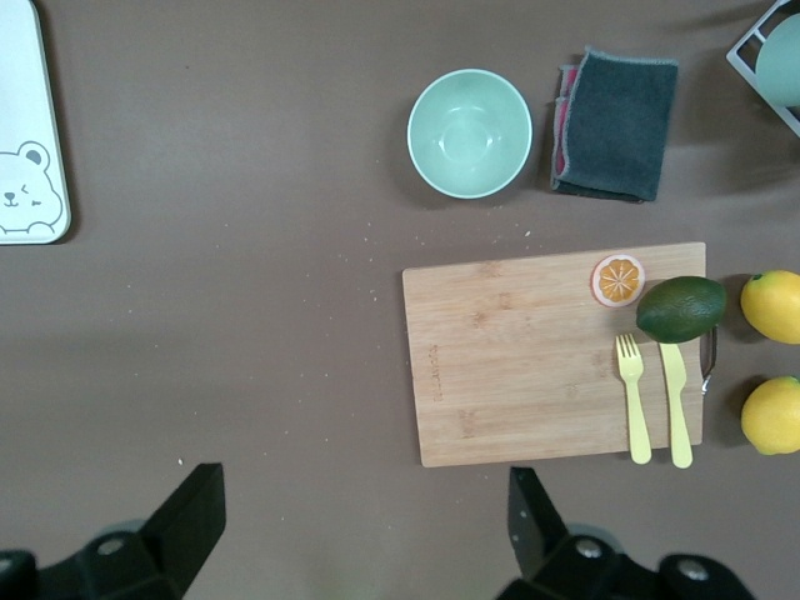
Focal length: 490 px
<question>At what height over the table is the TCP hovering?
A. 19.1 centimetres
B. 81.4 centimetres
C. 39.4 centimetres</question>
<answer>C</answer>
